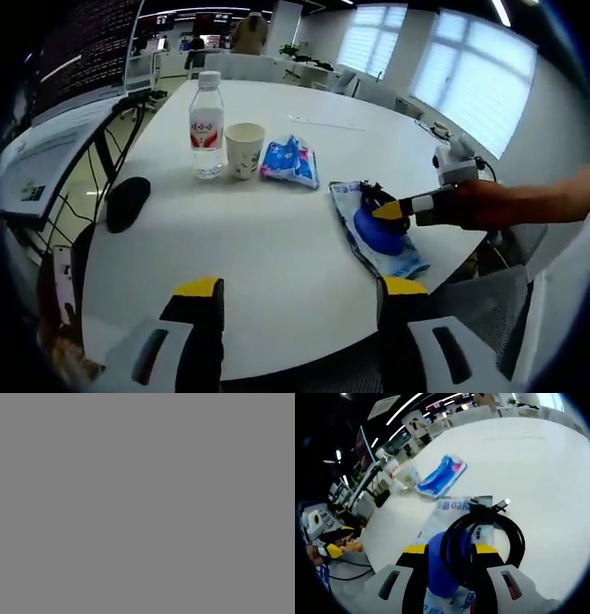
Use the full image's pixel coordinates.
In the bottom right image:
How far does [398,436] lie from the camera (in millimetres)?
3375

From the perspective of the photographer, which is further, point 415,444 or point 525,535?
point 415,444

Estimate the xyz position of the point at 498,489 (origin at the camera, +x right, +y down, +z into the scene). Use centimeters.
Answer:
(9.2, -2.2, 16.0)

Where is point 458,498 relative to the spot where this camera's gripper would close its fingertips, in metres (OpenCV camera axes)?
(0.006, -0.059, 0.032)

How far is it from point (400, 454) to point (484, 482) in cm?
464.2

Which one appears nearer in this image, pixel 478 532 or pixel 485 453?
pixel 478 532

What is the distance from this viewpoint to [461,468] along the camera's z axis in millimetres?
243

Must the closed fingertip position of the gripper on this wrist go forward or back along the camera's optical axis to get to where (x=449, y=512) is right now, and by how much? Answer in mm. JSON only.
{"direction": "forward", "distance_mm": 32}

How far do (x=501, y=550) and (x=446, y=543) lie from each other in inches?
2.93

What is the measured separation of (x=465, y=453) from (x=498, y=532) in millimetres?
268

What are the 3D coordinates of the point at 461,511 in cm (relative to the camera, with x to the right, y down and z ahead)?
(2.1, 1.6, 15.0)

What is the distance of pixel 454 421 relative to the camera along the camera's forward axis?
3144mm

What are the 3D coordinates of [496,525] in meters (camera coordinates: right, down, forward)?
(0.070, 0.035, 0.125)

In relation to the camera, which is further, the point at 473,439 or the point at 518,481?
the point at 473,439

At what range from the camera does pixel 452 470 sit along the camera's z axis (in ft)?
0.827

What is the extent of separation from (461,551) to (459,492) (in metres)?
0.118

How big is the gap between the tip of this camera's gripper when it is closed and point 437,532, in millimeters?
37

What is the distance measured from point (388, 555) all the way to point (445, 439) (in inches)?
26.75

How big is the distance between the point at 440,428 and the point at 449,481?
2896 mm

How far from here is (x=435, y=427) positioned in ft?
7.300

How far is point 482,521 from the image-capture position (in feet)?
0.421

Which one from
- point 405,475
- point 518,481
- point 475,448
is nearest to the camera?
point 518,481

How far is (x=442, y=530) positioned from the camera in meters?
0.153

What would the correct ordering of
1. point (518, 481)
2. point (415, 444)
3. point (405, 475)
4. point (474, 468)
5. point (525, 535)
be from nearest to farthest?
1. point (525, 535)
2. point (518, 481)
3. point (474, 468)
4. point (405, 475)
5. point (415, 444)

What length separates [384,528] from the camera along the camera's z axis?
25.3cm

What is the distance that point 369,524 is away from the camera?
13.29 inches

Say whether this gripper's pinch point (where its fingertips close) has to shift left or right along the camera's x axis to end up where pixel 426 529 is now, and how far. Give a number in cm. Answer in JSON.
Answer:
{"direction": "left", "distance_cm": 4.8}
